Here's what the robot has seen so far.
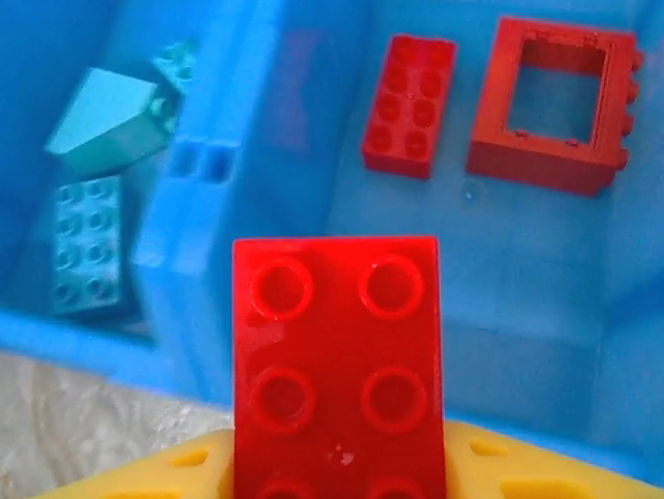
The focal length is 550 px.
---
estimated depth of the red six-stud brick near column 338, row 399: 7.7 centimeters
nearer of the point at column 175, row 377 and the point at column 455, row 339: the point at column 175, row 377
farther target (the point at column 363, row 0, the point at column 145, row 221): the point at column 363, row 0
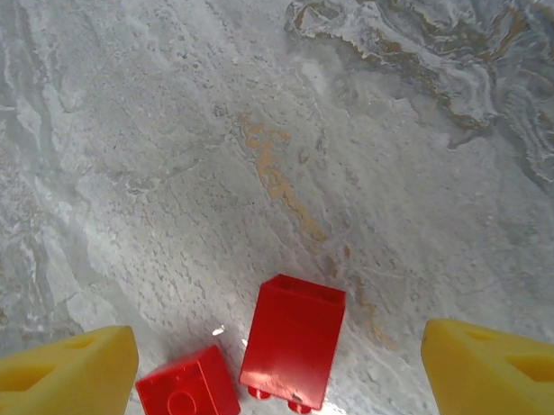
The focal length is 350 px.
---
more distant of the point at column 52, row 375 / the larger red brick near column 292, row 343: the larger red brick near column 292, row 343
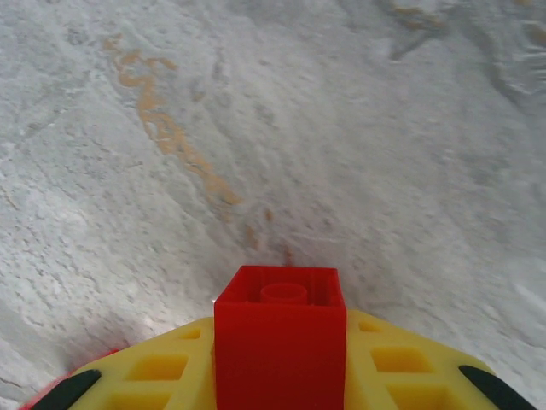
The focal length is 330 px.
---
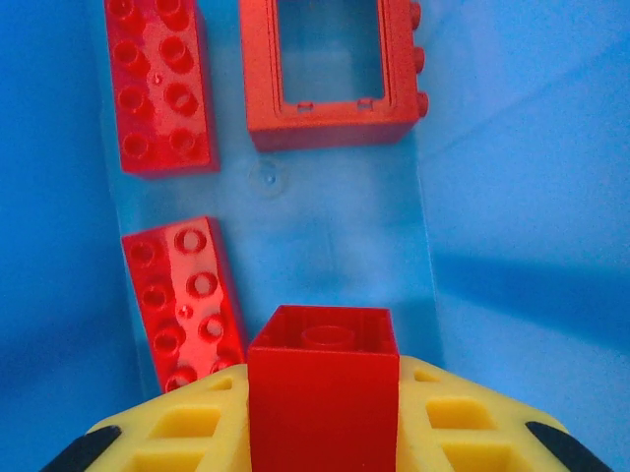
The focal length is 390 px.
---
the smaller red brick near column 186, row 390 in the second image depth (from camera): 14.3 centimeters
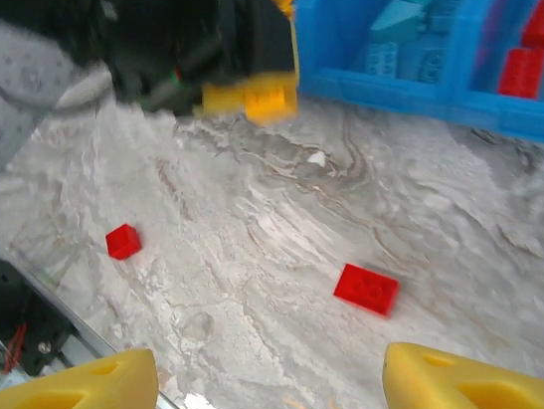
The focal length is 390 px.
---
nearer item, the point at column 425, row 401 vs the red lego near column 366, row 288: the point at column 425, row 401
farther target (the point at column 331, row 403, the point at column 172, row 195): the point at column 172, row 195
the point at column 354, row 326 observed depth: 34.0 centimeters
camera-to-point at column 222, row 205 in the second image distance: 16.8 centimeters
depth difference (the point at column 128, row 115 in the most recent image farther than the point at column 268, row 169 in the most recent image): 14.2 centimeters
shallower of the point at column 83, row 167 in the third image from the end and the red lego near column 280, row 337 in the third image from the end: the red lego near column 280, row 337 in the third image from the end
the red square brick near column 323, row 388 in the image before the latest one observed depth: 7.0 centimeters
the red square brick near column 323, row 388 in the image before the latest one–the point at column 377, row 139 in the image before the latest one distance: 10.6 centimeters
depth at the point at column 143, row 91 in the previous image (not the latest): 13.2 centimeters
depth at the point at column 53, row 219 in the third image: 12.2 centimeters
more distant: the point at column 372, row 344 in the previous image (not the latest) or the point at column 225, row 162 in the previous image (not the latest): the point at column 225, row 162 in the previous image (not the latest)
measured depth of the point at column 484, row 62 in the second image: 14.8 centimeters
